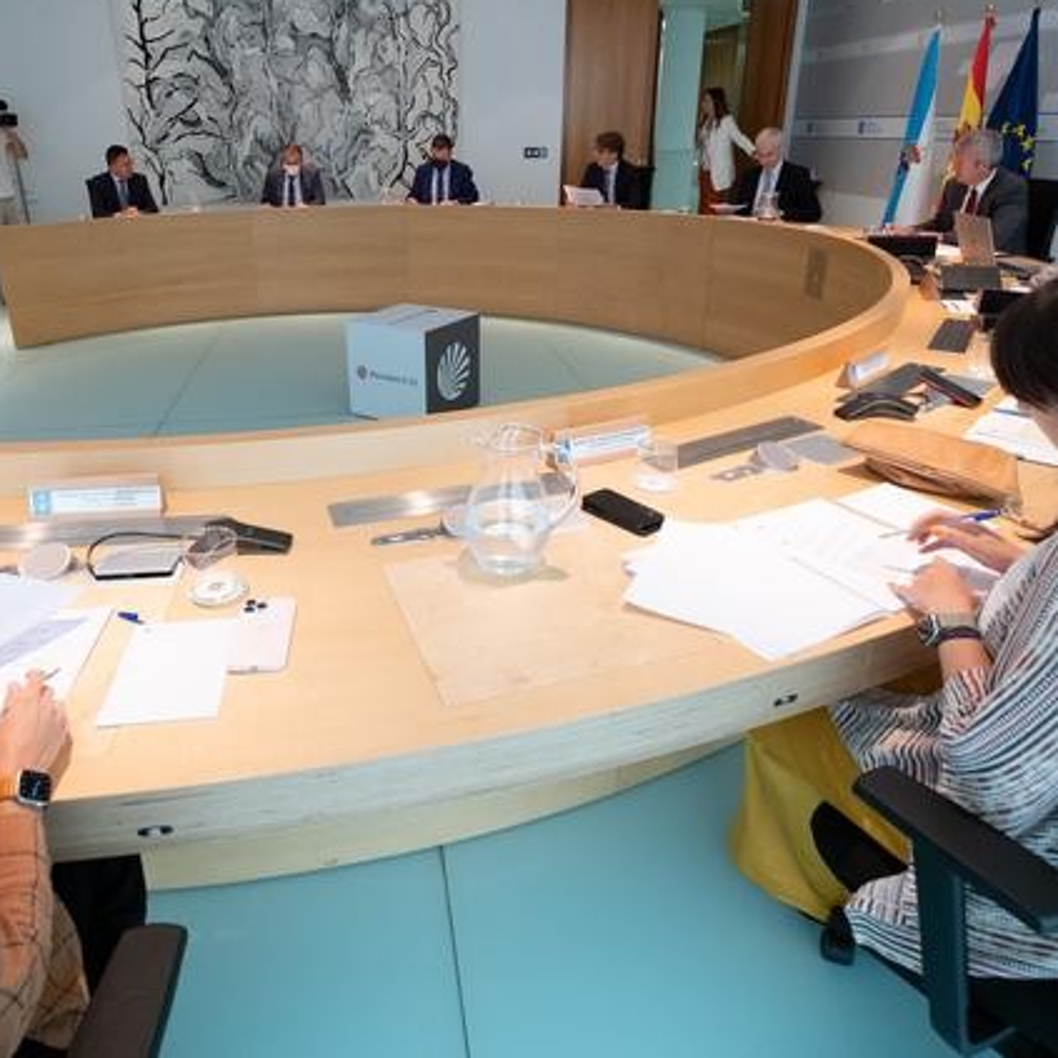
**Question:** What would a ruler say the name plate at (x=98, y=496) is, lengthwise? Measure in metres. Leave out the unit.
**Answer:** 0.17

